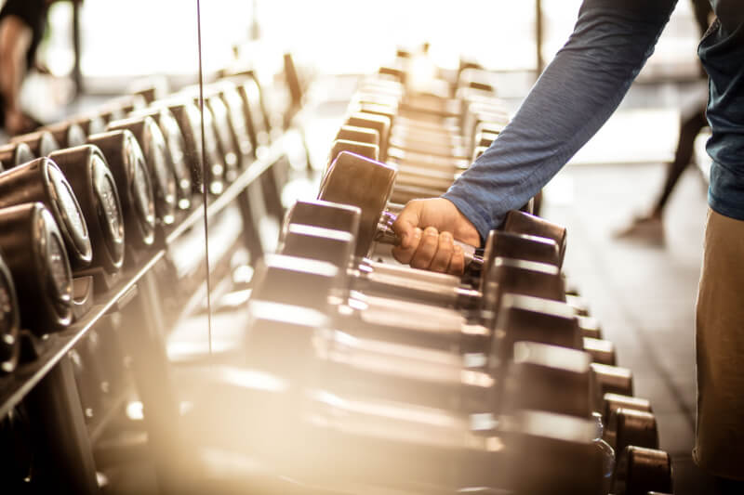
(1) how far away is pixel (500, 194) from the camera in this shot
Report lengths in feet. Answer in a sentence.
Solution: Relative to the camera, pixel (500, 194) sits at a depth of 4.5 feet.
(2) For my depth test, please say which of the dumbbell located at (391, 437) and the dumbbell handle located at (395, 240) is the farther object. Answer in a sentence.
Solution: Between the dumbbell handle located at (395, 240) and the dumbbell located at (391, 437), the one that lies farther from the camera is the dumbbell handle.
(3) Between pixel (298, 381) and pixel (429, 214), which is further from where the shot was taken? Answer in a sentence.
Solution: Depth comparison of pixel (429, 214) and pixel (298, 381): the farther is pixel (429, 214).
